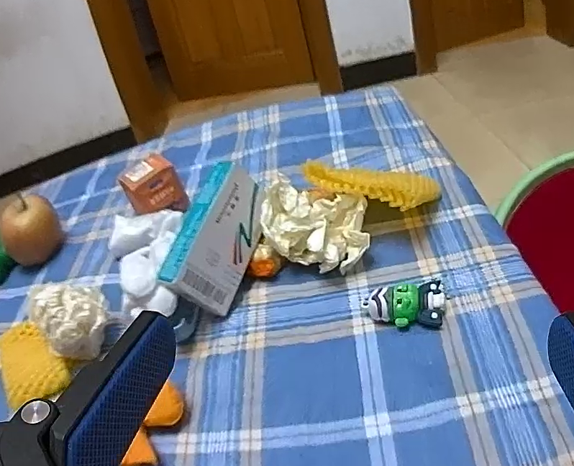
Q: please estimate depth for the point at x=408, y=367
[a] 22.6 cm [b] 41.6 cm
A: [a]
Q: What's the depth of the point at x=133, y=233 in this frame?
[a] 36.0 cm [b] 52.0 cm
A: [a]
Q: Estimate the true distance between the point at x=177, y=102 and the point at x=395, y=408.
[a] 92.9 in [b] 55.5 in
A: [a]
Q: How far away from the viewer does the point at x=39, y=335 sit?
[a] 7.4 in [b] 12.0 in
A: [b]
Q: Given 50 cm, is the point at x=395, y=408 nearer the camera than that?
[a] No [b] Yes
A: [b]
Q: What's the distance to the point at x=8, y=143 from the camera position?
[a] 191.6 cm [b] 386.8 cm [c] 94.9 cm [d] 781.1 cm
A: [a]
